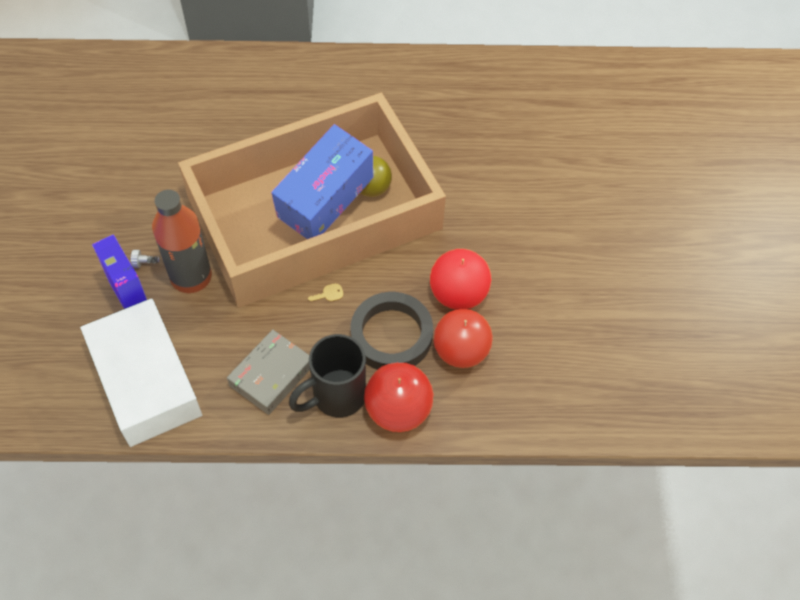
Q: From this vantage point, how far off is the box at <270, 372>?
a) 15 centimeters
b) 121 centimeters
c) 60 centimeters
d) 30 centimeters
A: b) 121 centimeters
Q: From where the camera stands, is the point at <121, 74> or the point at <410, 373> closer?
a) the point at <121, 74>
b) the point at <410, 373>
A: b) the point at <410, 373>
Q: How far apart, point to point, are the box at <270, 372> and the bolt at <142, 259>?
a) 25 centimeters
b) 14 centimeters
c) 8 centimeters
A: a) 25 centimeters
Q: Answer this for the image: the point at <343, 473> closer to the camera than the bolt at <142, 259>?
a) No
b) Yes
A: a) No
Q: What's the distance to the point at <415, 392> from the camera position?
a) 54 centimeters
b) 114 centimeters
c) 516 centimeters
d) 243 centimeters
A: b) 114 centimeters
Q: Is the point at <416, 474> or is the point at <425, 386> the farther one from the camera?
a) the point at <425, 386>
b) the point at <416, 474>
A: b) the point at <416, 474>
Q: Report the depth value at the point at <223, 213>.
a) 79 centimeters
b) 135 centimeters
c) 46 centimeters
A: b) 135 centimeters
